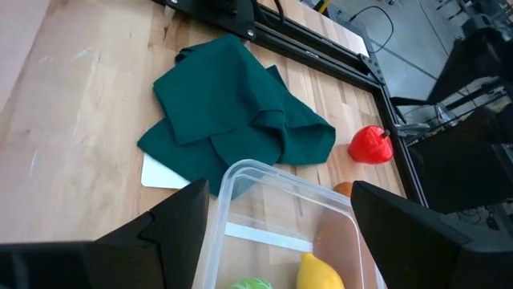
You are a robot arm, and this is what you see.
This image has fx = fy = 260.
Prompt: How far is the flat white sheet near (164,173) from where the fingertips are?
[a] 0.161 metres [b] 0.250 metres [c] 0.389 metres
Response: a

